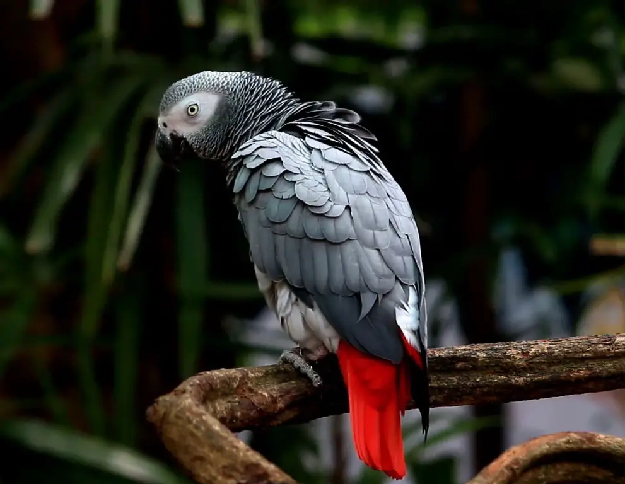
width across the african grey parrot: 4.6 in.
depth at the african grey parrot: 29.8 in.
